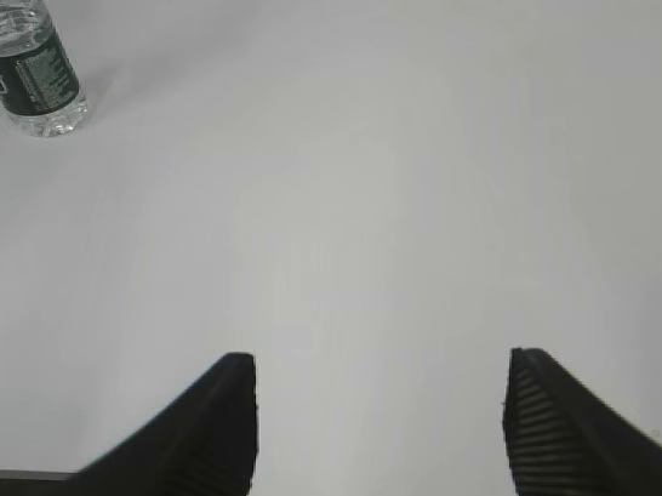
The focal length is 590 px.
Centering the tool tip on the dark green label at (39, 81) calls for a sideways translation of 22cm to the left.
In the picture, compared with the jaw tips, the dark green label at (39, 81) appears higher.
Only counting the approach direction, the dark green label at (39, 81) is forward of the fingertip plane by 32cm.
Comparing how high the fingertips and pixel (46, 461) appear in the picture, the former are higher.
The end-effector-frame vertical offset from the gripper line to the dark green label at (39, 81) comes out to 2cm up.
